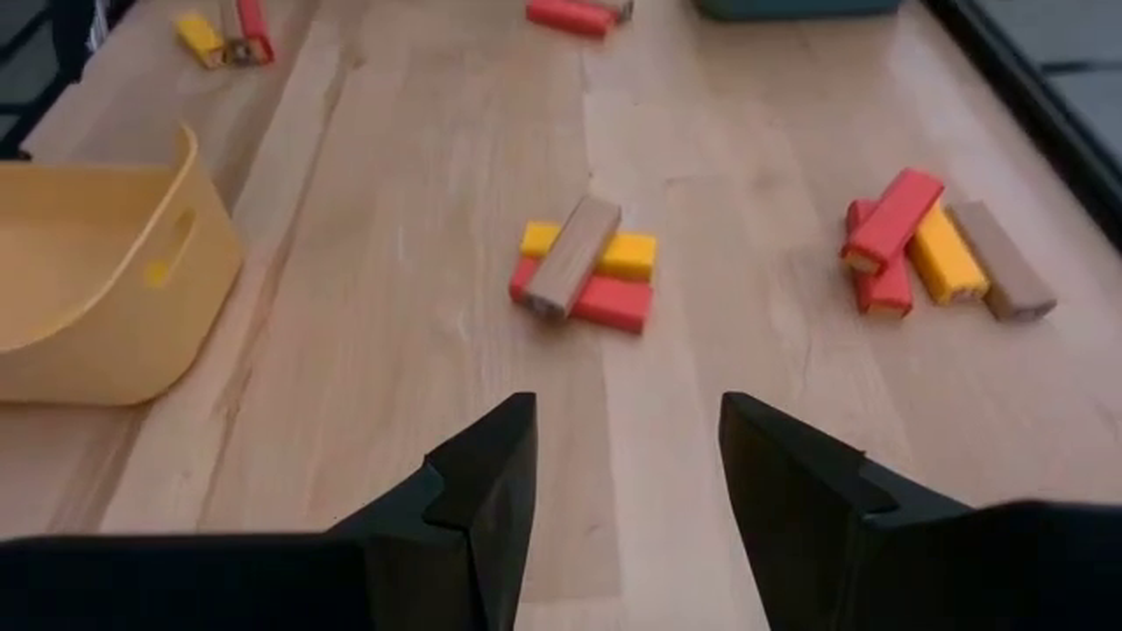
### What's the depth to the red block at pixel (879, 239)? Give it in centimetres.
Approximately 29.8 cm.

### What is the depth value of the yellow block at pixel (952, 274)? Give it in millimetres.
The camera is 301 mm from the yellow block at pixel (952, 274).

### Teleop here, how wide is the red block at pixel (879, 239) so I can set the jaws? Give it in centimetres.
Probably around 2.4 cm.

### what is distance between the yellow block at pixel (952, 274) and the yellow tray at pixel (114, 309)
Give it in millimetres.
I get 405 mm.

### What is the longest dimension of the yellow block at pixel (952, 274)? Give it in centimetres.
Roughly 4.9 cm at its longest.

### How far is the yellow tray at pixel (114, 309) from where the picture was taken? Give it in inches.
That's 9.4 in.

